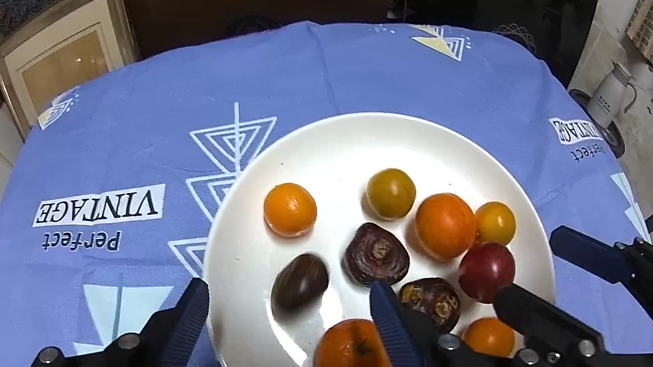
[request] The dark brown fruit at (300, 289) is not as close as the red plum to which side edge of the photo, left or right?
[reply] right
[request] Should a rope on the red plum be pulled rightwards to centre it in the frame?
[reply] no
